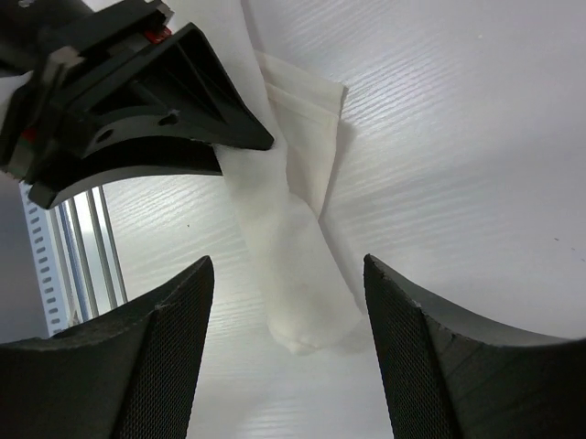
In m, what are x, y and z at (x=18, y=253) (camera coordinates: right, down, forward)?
(-0.308, 0.038, 0.400)

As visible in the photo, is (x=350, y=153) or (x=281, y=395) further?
(x=281, y=395)

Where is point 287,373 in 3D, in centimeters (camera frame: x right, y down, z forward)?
(-0.2, 10.6, 24.6)

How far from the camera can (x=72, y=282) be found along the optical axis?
351mm

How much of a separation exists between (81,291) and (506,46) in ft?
1.27

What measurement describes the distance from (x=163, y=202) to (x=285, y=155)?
126 mm

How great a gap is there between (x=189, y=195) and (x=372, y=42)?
0.558 ft

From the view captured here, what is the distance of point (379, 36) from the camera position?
0.683ft

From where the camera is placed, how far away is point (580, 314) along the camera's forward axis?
0.554ft

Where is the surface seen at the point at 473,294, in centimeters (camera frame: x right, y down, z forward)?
(9.8, 4.0, 19.0)

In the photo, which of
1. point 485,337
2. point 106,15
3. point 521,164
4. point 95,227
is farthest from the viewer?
point 95,227

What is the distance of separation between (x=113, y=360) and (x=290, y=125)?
19.4 cm

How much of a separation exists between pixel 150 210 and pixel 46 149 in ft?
0.54

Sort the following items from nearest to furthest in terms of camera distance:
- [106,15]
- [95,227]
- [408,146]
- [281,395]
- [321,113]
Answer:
[106,15]
[408,146]
[321,113]
[281,395]
[95,227]

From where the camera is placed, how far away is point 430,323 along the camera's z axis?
81 millimetres

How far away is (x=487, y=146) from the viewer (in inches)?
7.26

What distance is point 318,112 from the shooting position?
228mm

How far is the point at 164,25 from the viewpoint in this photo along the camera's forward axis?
0.18m

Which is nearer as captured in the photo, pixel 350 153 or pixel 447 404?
pixel 447 404

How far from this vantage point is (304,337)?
21.3cm

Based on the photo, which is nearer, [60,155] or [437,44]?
[60,155]

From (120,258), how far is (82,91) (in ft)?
0.73

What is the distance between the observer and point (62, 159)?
163mm
